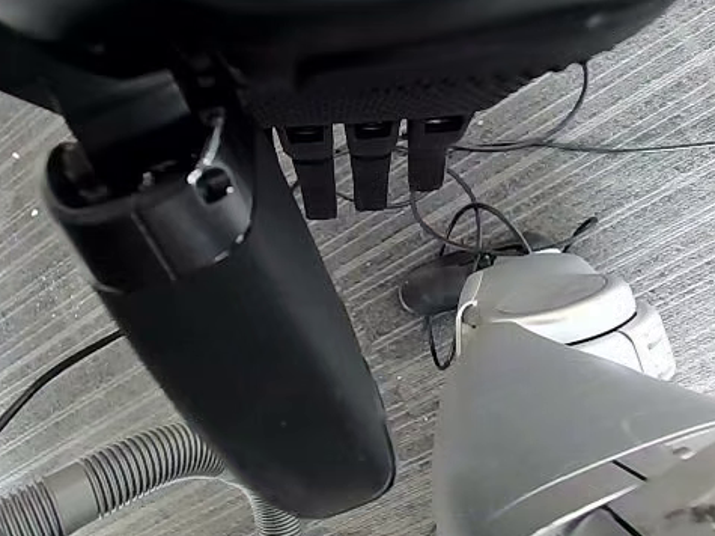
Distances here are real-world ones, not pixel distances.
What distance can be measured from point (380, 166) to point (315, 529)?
0.668 meters

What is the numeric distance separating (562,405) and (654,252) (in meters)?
0.500

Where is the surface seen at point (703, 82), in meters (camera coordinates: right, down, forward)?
(0.402, -0.217, 0.558)

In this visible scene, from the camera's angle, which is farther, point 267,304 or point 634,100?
point 634,100

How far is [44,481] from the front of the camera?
0.284m

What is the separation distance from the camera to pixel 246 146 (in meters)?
0.065

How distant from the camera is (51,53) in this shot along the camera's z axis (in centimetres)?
5.1

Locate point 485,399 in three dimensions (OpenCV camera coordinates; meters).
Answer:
(0.054, 0.057, 0.201)

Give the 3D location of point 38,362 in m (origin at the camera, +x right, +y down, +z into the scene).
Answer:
(-0.534, 0.158, 0.725)

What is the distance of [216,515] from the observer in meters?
0.693

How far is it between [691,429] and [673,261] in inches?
20.78

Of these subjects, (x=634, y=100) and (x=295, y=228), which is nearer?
(x=295, y=228)

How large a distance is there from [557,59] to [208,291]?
54 mm

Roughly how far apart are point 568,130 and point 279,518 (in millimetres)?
540

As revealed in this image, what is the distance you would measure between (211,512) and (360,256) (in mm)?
461

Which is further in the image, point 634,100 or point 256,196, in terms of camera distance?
point 634,100

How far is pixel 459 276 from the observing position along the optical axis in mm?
588

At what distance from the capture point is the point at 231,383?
0.232 feet

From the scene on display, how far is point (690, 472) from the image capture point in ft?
0.382

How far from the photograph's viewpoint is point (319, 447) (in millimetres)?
82

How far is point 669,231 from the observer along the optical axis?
572 mm

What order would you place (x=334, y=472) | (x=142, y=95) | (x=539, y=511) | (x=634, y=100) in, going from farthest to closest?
(x=634, y=100), (x=539, y=511), (x=334, y=472), (x=142, y=95)

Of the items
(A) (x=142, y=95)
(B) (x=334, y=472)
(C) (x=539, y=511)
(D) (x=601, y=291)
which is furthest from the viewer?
(D) (x=601, y=291)
